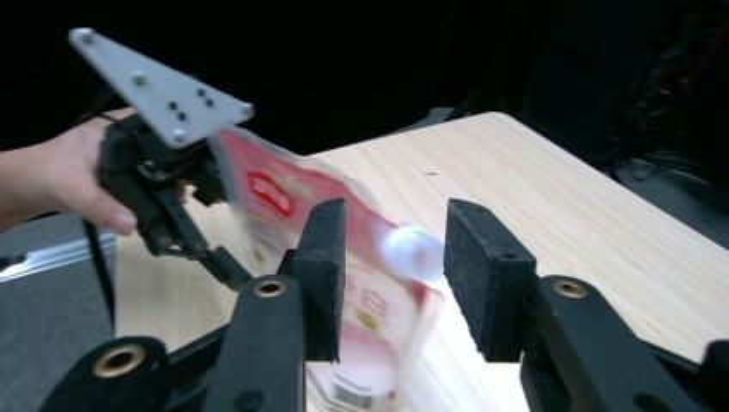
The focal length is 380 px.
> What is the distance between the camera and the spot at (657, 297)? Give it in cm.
~35.7cm
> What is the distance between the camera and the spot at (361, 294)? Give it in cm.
~18.9cm
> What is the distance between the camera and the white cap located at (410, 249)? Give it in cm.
~13.5cm
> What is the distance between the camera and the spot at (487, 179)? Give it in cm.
~49.6cm
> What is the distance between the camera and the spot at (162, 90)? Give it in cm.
~20.5cm
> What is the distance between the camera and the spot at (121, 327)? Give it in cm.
~32.3cm
